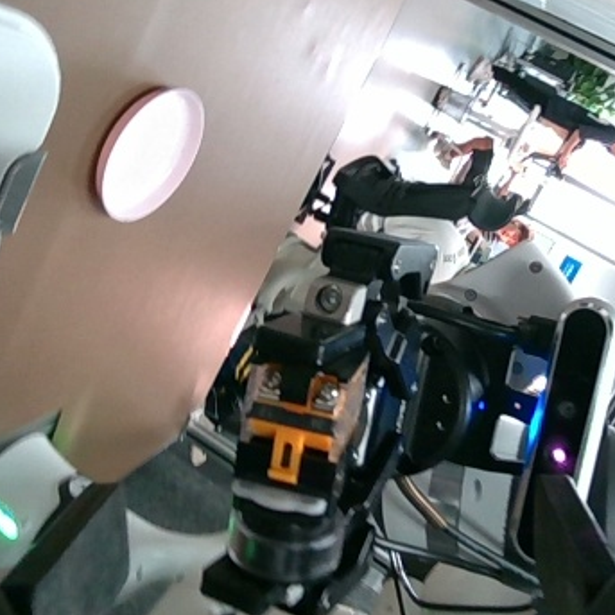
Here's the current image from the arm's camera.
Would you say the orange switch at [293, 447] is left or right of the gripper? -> left
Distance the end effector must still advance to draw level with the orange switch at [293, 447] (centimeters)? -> approx. 5.0 centimetres
